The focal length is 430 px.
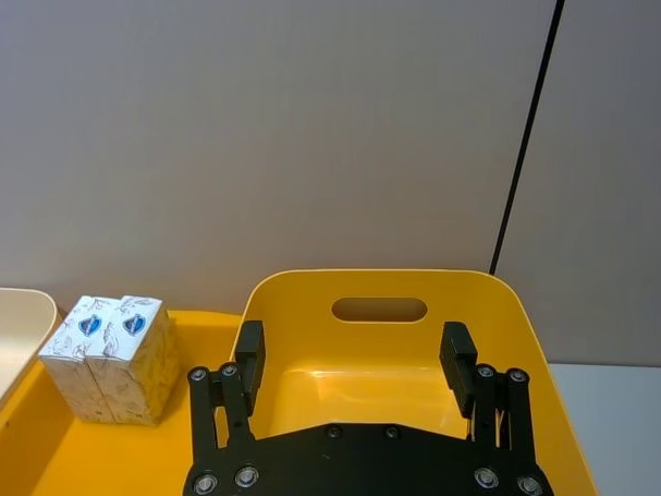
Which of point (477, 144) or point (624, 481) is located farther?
point (624, 481)

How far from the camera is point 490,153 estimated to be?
10.88 inches

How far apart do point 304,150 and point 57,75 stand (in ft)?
0.54

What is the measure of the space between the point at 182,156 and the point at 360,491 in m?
0.26

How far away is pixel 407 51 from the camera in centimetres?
24.0

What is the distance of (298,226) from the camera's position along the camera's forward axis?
0.33 metres

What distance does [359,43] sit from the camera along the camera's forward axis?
240 mm

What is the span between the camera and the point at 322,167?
294mm

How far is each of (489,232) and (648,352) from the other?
21.0 cm

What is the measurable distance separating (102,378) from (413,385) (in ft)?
0.85

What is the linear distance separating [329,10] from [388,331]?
25.7 cm

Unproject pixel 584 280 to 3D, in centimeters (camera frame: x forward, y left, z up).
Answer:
(33.7, -20.1, -2.6)

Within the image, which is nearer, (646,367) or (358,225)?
(358,225)

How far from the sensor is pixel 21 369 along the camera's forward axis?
0.33 metres

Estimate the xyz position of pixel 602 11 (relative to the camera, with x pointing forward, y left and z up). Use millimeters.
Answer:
(219, -140, 121)

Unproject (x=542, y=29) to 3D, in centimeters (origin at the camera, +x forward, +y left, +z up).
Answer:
(22.7, -11.3, 11.6)

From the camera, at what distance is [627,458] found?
0.34 meters

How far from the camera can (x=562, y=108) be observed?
25.3cm

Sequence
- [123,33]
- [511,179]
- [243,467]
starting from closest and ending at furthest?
[243,467] → [123,33] → [511,179]

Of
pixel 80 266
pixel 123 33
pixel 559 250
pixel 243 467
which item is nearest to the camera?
pixel 243 467

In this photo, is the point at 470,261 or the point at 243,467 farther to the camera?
the point at 470,261

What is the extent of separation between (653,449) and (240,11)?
0.44 meters

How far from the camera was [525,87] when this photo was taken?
24.7cm
